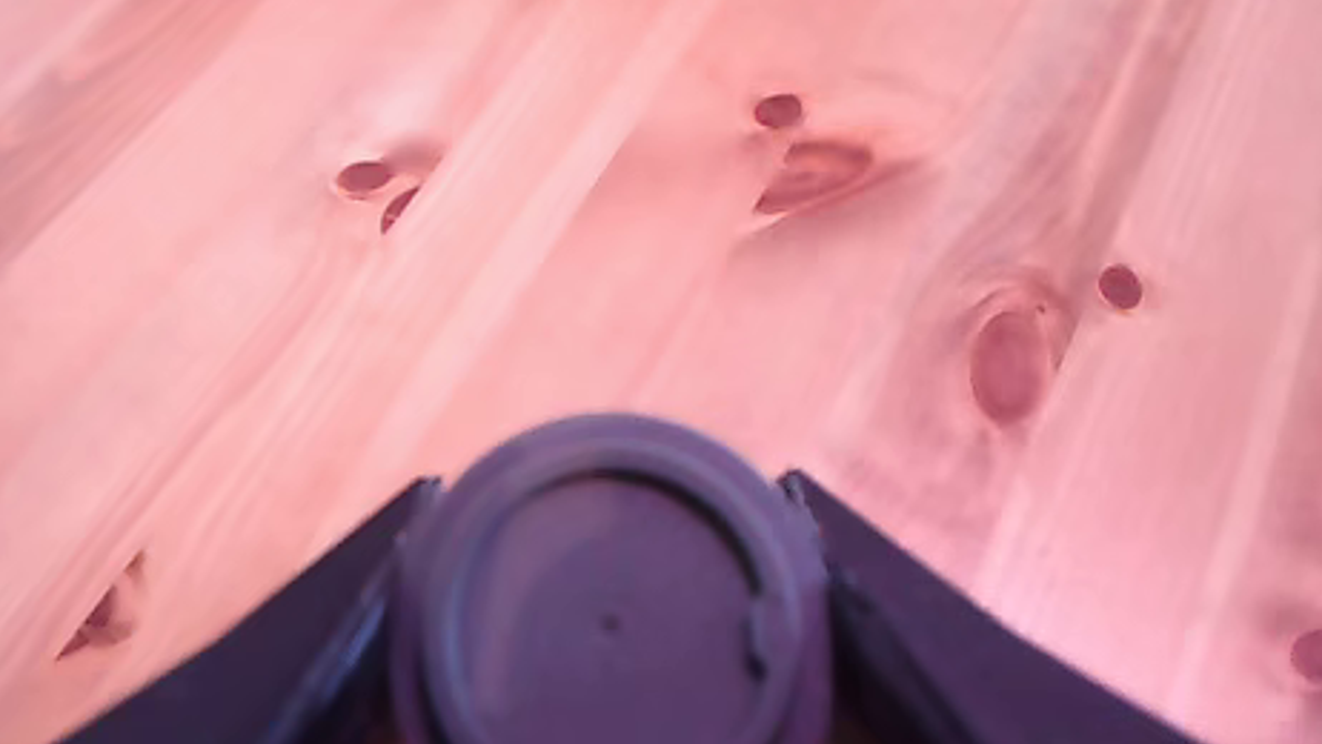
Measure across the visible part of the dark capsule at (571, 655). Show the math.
Physical size ≈ 3.2 cm
Endpoints: (393, 655), (822, 655)
Size in the image = 822 - 393 = 429 px
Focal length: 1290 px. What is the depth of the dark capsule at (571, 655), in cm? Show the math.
Depth = focal length · physical size / size in the image = 1290 · 3.2 / 429 = 9.6 cm
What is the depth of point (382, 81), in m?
0.41
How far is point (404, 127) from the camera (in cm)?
40.1
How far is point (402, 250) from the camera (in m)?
0.37
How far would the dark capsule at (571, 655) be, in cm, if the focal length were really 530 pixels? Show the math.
Depth = focal length · physical size / size in the image = 530 · 3.2 / 429 = 4.0 cm
